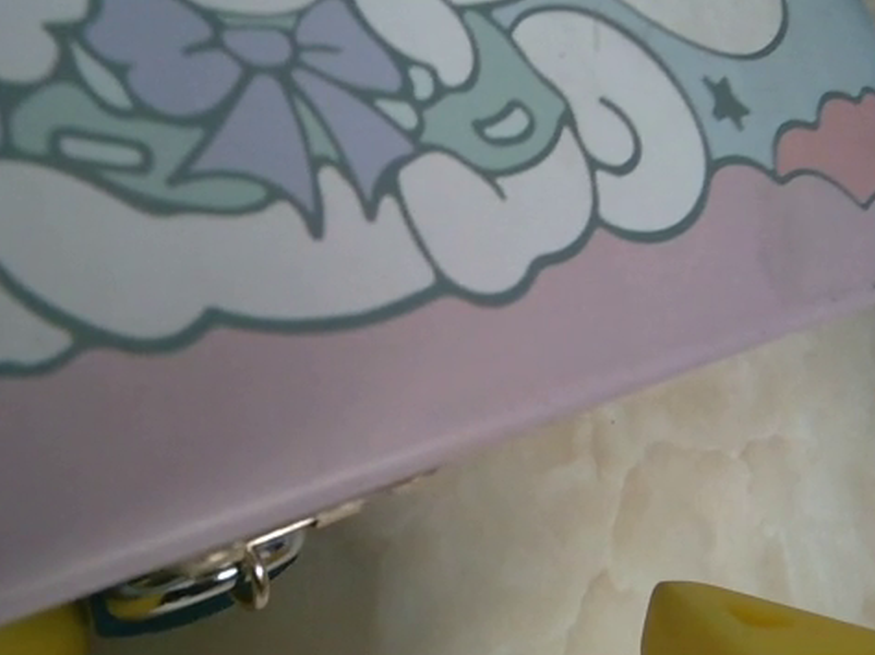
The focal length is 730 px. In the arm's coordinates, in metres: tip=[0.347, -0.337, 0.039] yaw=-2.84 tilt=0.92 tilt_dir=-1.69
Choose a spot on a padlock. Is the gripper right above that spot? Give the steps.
Padlock: pixel (159, 598)
Where the gripper would land: (297, 614)
Offset right in the picture ≈ -0.026 m
Offset up in the picture ≈ 0.002 m
Picture right, in the arm's axes = (cos(yaw), sin(yaw)) = (cos(-2.84), sin(-2.84)) = (-0.955, -0.297)
Picture up, in the arm's axes = (-sin(yaw), cos(yaw)) = (0.297, -0.955)
Move = offset right × picture right + offset up × picture up = -0.026 × (-0.955, -0.297) + 0.002 × (0.297, -0.955) = (0.025, 0.006) m
New position = tip + move = (0.347, -0.337) + (0.025, 0.006) = (0.372, -0.331) m
Length of the move = √(0.025² + 0.006²) = 0.026 m
Lined up (within 0.02 m)? 0.026 ≥ 0.02, so no
